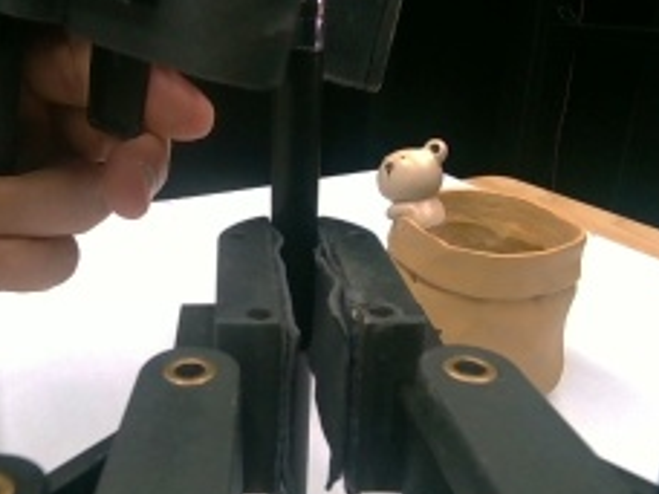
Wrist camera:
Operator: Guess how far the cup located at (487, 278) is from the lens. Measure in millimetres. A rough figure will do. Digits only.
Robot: 244
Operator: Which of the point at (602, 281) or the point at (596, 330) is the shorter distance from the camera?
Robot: point at (596, 330)
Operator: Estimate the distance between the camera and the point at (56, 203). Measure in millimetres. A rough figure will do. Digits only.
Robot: 163
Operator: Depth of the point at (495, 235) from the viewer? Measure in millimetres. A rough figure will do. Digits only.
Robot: 302
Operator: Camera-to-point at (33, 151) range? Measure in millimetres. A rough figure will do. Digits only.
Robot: 169
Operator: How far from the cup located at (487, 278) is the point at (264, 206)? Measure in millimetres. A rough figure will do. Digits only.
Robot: 285
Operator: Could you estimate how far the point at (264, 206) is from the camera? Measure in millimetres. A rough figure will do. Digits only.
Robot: 503
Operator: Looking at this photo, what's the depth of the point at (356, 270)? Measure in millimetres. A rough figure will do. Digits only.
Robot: 89
